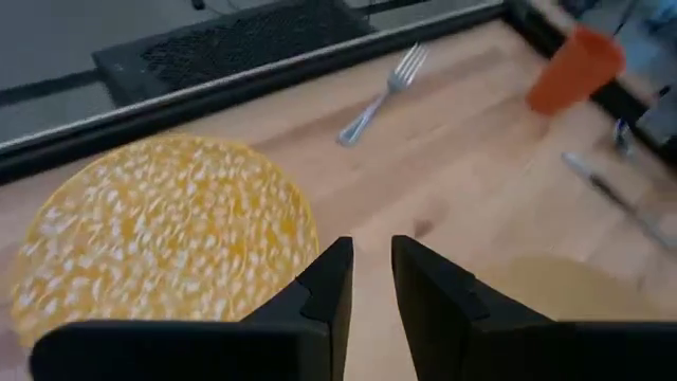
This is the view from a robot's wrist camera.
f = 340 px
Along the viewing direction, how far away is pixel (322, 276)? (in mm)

About 75 mm.

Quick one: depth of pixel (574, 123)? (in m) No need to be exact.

Depth: 0.52 m.

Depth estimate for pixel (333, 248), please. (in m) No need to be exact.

0.09 m or so.

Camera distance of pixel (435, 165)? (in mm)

That's 405 mm.

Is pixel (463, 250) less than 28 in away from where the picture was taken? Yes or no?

Yes.

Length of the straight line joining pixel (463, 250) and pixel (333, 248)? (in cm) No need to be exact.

I get 30 cm.

